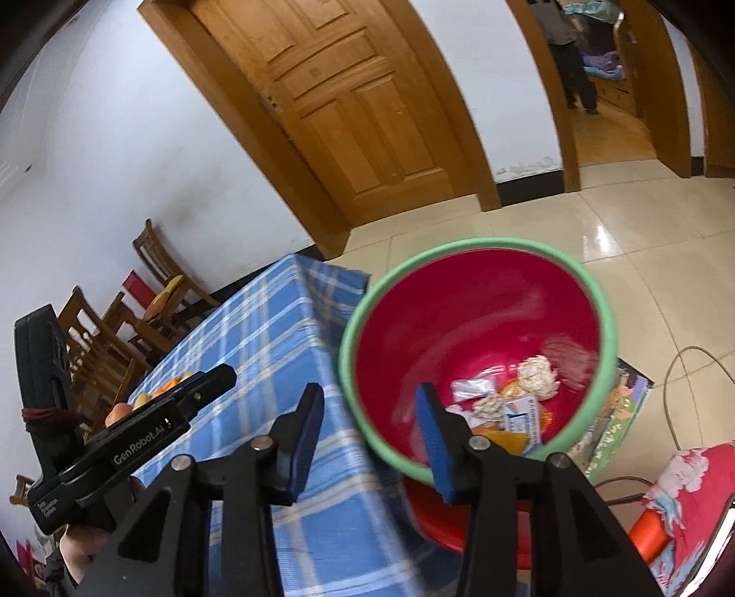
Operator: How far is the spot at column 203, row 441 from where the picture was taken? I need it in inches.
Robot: Roughly 10.2 in from the viewpoint.
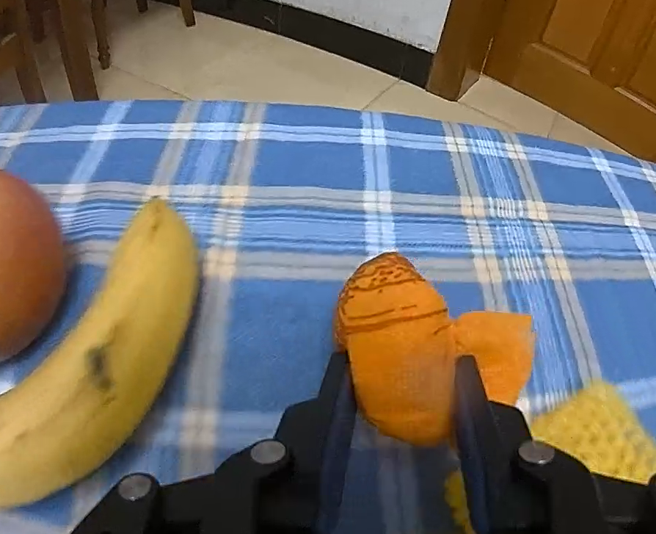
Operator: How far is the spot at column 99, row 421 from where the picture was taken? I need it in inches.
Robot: Roughly 4.4 in from the viewpoint.
